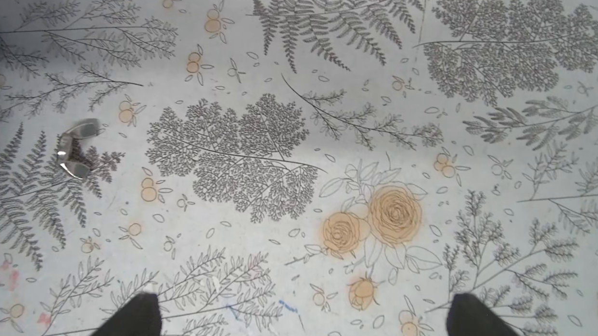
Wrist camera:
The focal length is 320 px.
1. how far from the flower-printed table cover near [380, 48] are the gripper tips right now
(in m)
0.210 m
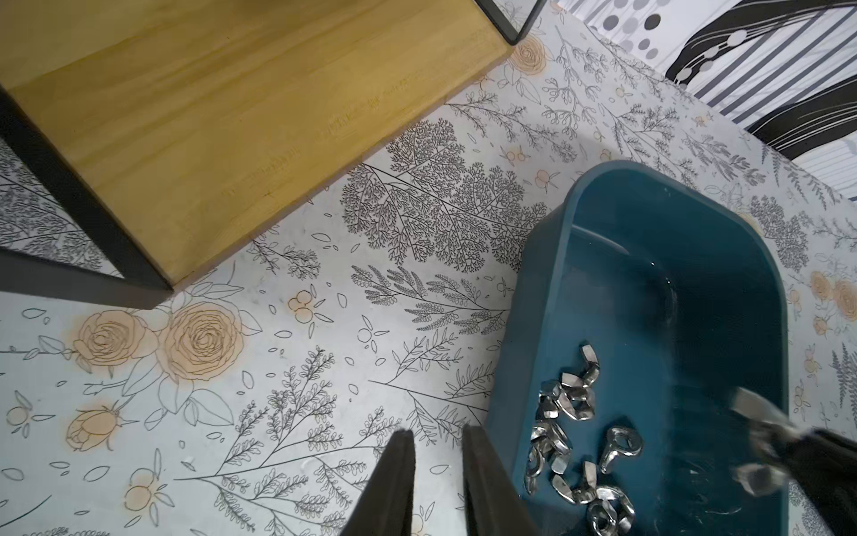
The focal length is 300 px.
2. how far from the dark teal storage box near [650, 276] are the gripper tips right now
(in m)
0.232 m
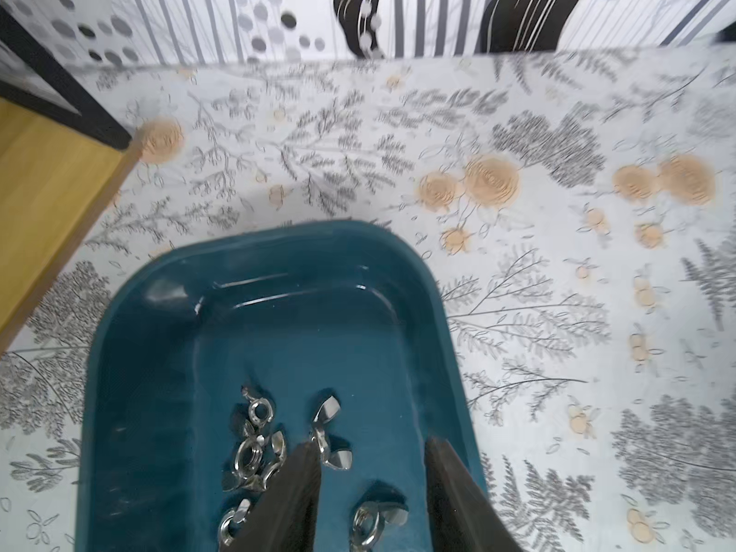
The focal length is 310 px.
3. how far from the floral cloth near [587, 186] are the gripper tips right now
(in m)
0.233 m
